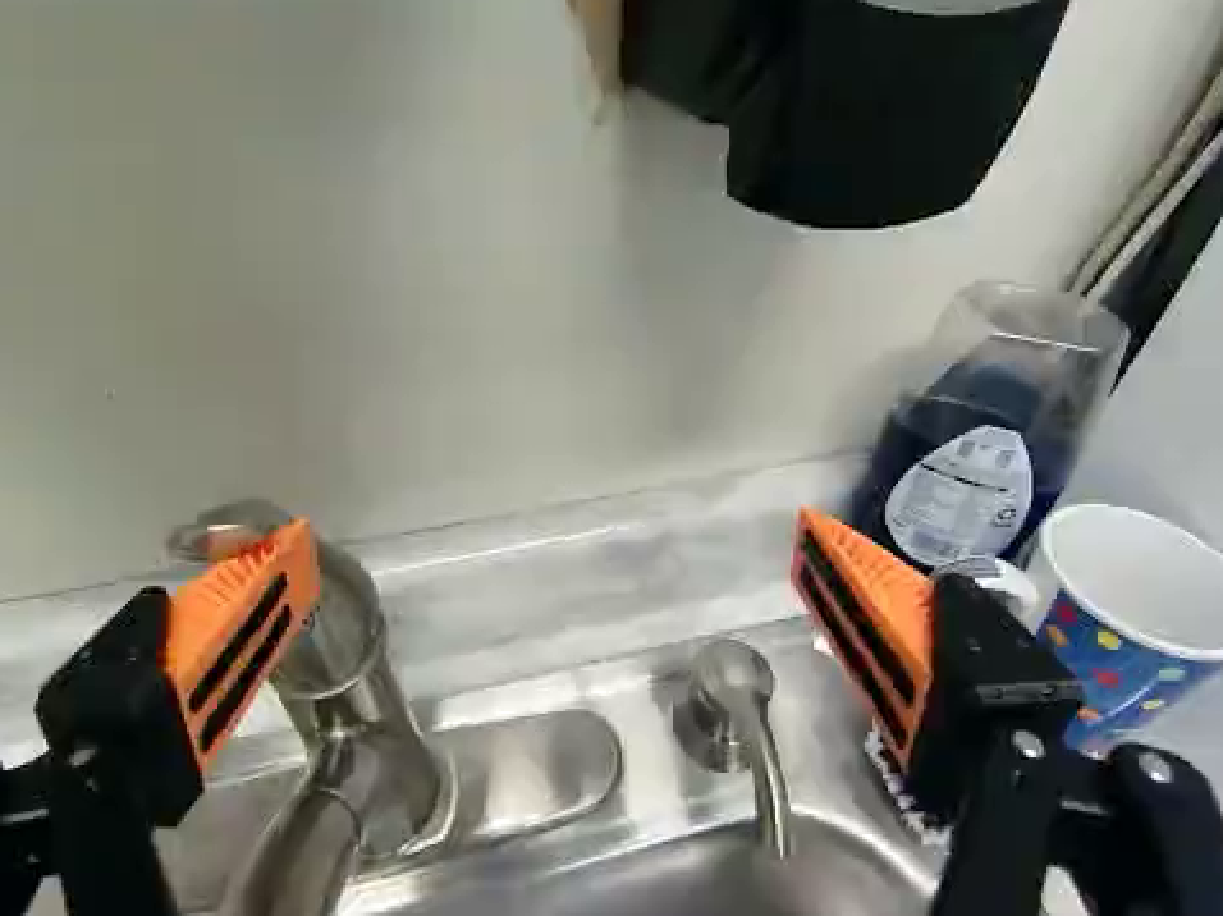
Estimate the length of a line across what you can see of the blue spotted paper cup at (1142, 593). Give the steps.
Physical span ≈ 9.3 cm
Edges: (1117, 505), (1173, 702)
Span in the image = √((1173 − 1117)² + (702 − 505)²) = 205 px
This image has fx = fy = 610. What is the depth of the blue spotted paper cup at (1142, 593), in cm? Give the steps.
Distance from the camera = focal length × physical span / span in the image = 610 × 9.3 / 205 = 27.7 cm
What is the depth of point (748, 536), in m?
0.407
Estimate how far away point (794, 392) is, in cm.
37.3
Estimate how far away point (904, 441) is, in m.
0.346
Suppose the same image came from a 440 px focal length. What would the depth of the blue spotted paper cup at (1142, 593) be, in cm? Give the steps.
Distance from the camera = focal length × physical span / span in the image = 440 × 9.3 / 205 = 20.0 cm
